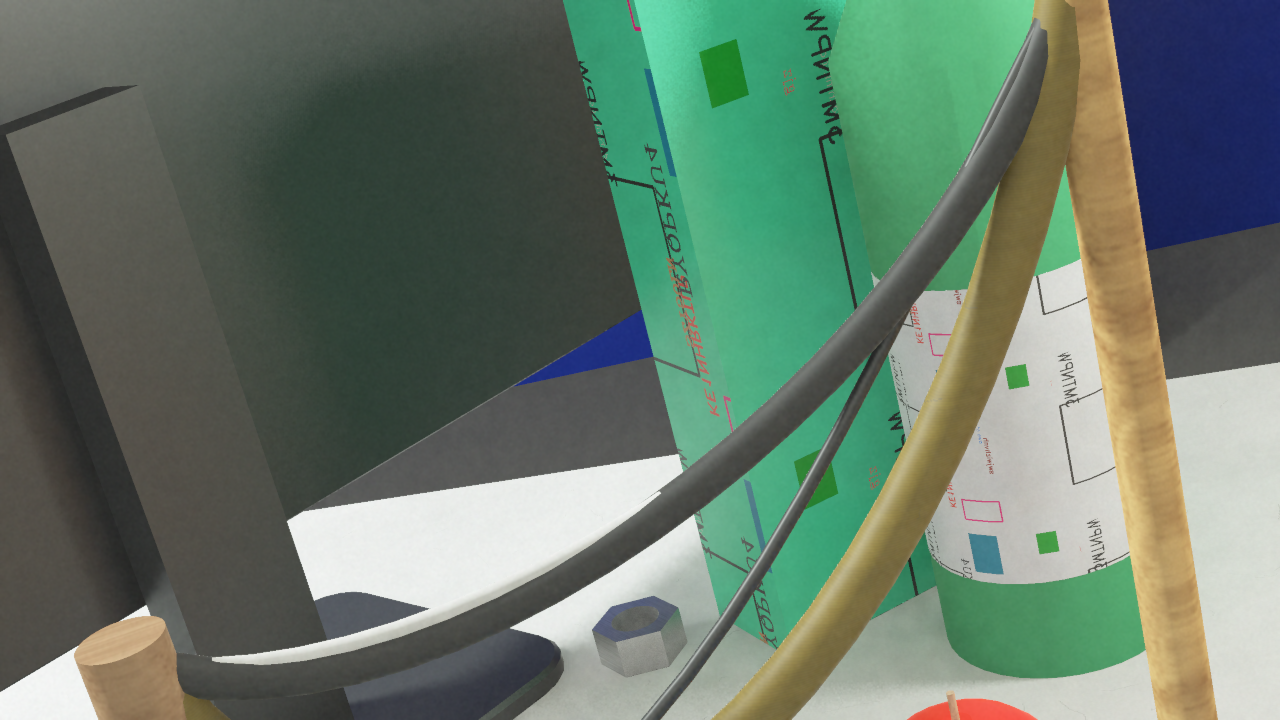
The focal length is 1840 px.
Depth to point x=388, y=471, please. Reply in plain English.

The depth at point x=388, y=471 is 2.925 meters.

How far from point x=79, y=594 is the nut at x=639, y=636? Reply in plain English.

The real-world distance between the nut at x=639, y=636 and point x=79, y=594 is approximately 0.218 meters.

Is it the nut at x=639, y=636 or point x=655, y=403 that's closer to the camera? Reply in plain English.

Between the nut at x=639, y=636 and point x=655, y=403, the lens is nearest to the nut at x=639, y=636.

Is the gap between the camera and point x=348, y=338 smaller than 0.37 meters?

No.

